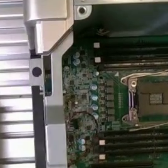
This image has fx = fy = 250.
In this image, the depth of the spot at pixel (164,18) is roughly 31 cm.
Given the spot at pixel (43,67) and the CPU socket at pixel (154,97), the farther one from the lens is the CPU socket at pixel (154,97).
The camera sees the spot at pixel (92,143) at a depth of 36 cm.
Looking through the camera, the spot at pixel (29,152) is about 36 cm away.
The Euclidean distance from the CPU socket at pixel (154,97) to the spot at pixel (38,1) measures 24 cm.
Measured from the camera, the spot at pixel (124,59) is 38 cm away.
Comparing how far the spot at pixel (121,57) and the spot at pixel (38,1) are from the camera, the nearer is the spot at pixel (38,1).
